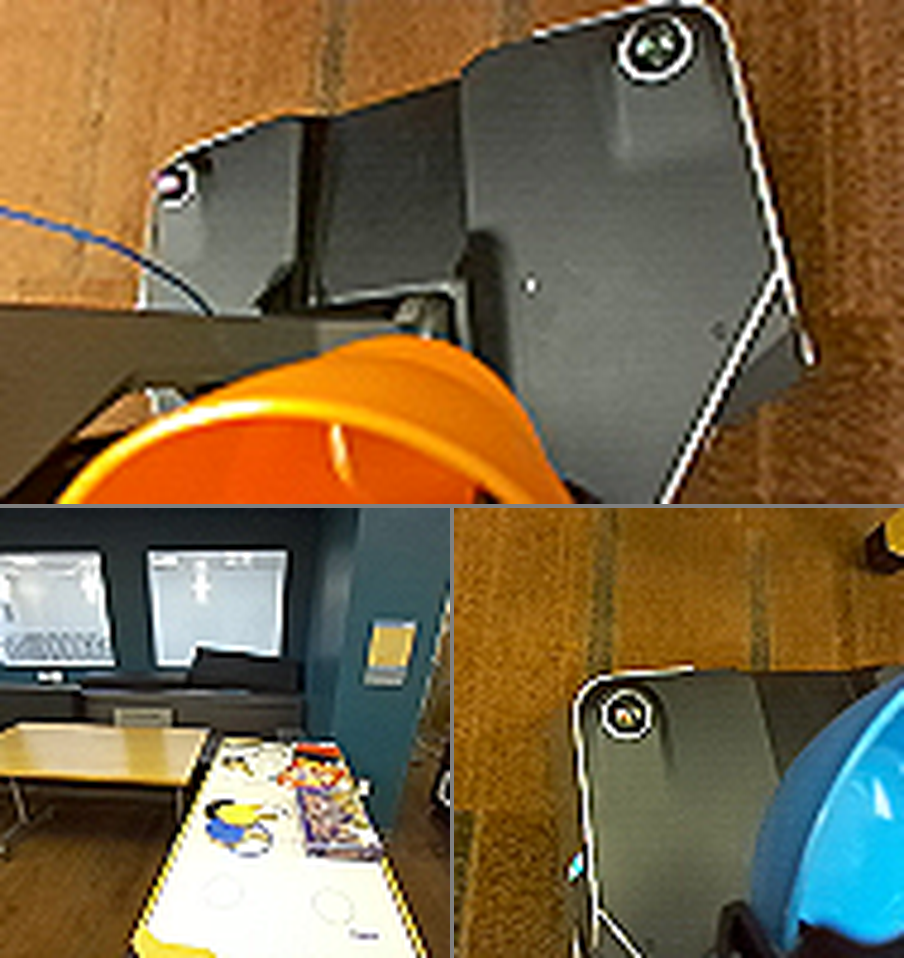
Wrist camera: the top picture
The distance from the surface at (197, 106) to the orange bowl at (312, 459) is 107 centimetres.
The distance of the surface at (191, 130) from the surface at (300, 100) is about 26 centimetres.
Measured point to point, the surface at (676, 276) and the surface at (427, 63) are 60 centimetres apart.
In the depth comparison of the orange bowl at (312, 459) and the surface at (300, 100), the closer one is the orange bowl at (312, 459).
